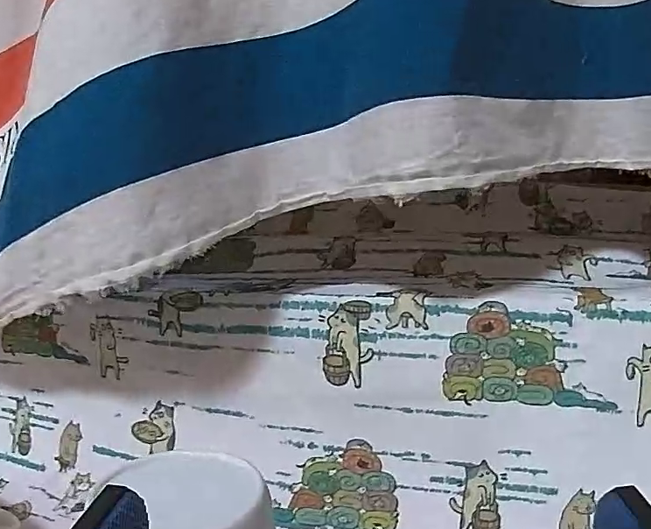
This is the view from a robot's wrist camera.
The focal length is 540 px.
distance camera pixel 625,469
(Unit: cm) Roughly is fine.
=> 27 cm
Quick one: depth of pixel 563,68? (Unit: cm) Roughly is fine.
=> 29 cm
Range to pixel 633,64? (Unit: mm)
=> 285 mm
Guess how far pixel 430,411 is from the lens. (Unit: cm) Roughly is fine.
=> 32 cm
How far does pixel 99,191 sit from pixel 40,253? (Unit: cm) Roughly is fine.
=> 6 cm
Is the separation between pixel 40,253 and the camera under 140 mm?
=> nope
